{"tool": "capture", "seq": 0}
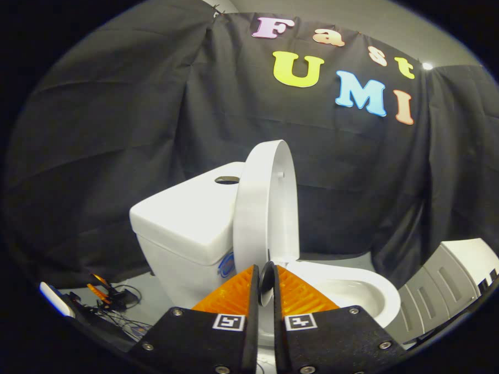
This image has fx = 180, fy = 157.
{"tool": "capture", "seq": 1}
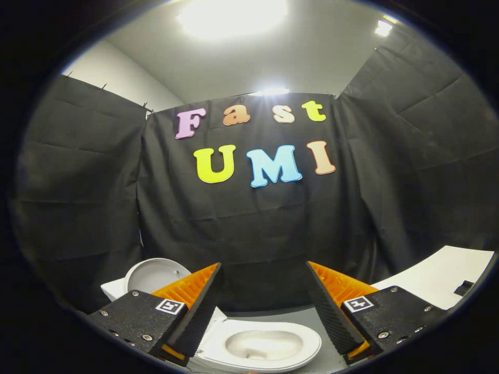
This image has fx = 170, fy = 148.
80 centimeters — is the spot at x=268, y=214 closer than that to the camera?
No
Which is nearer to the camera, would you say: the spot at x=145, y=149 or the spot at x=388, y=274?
spot at x=388, y=274
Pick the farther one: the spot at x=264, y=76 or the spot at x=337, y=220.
spot at x=264, y=76
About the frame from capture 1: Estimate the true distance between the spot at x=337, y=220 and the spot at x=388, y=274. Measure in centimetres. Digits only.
58.3
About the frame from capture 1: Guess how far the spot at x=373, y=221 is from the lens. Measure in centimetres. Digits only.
82.7
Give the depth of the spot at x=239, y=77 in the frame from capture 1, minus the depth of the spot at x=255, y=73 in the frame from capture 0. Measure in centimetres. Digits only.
169.2
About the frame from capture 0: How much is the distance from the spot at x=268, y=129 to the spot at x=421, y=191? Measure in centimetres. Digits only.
111.5
